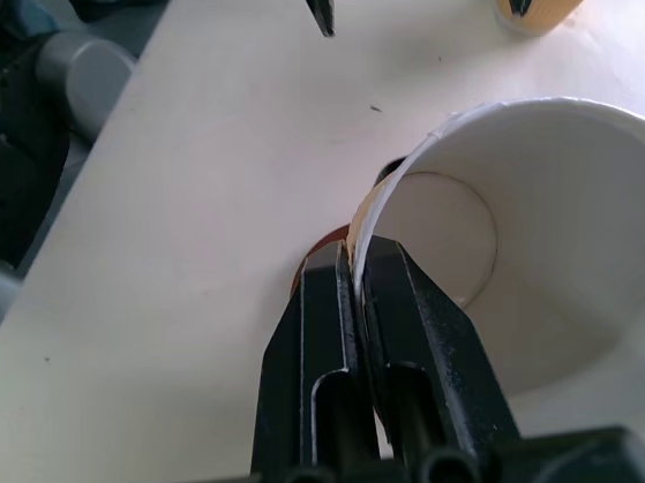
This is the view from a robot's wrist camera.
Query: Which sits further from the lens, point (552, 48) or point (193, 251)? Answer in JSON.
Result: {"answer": "point (552, 48)"}
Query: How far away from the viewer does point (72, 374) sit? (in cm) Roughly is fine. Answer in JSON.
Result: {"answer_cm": 23}
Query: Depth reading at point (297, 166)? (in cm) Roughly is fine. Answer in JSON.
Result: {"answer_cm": 28}
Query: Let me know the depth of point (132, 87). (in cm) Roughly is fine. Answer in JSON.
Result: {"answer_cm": 28}
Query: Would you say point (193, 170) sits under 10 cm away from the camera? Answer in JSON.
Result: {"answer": false}
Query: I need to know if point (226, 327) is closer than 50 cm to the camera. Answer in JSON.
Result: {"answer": true}
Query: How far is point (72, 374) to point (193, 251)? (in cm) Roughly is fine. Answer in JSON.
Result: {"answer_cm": 9}
